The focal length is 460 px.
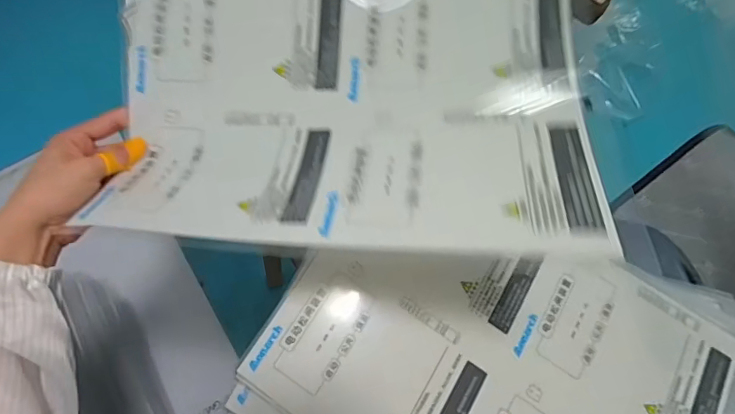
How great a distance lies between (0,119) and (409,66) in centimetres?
167.6

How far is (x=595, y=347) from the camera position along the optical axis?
1.427ft

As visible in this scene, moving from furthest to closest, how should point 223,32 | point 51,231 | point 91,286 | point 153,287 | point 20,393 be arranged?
point 153,287, point 91,286, point 223,32, point 51,231, point 20,393

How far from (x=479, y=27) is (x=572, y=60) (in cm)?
7.9

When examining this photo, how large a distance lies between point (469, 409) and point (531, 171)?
213 mm

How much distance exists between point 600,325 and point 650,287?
6.9 cm

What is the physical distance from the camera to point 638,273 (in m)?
0.470

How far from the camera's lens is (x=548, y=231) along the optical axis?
0.285m

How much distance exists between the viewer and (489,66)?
376 millimetres

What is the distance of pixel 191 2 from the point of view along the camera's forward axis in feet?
1.234

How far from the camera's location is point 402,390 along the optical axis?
400 mm

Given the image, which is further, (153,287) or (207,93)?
(153,287)

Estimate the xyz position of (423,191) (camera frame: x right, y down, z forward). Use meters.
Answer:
(0.038, -0.011, 0.319)

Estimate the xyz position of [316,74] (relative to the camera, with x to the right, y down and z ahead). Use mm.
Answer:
(-45, -115, 389)

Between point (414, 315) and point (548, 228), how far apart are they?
6.70 inches

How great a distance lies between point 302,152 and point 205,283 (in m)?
0.795

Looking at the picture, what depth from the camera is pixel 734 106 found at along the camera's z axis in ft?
3.882

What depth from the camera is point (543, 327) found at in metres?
0.434

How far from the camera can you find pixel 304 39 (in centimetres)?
38.8

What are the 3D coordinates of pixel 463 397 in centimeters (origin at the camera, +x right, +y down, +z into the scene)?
(7.9, 15.9, 40.5)

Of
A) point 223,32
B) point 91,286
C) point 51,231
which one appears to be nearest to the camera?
point 51,231

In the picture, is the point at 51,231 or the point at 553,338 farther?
the point at 553,338

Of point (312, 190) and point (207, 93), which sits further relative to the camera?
point (207, 93)
